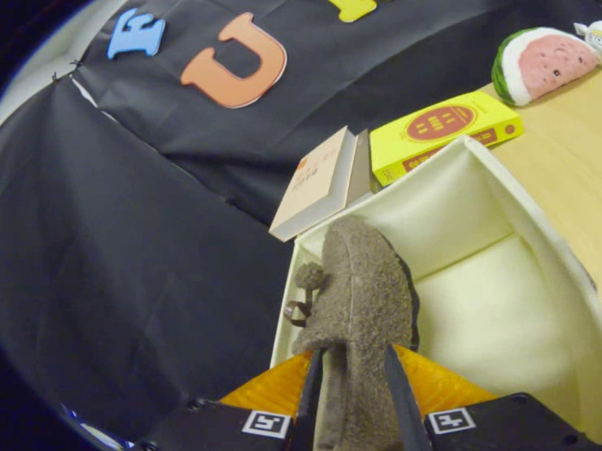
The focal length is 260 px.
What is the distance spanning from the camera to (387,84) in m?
0.60

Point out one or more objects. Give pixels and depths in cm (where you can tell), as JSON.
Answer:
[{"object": "open cream storage box", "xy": [547, 258]}, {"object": "brown fuzzy shoe", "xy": [359, 315], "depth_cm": 13.2}]

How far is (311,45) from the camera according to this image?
0.57 meters

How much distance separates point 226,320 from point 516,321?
0.88m

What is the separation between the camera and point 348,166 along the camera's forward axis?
0.46 meters

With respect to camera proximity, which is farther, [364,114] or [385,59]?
[364,114]

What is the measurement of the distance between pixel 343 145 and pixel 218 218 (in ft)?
2.01

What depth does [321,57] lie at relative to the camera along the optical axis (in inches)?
23.19

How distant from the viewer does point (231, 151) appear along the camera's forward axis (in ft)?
2.80

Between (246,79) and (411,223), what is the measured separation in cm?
74.5

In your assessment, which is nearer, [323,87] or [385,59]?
[385,59]

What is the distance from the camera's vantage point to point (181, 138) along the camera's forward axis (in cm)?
84.9

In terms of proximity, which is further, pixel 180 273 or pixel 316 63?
pixel 180 273

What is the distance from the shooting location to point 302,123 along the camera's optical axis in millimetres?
749

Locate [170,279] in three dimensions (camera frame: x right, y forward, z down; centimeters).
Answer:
(-45.2, 78.9, 20.1)

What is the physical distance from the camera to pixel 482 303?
0.20 meters

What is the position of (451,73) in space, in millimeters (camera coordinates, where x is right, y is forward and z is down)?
(385, 519, -501)

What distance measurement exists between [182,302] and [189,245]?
223 millimetres
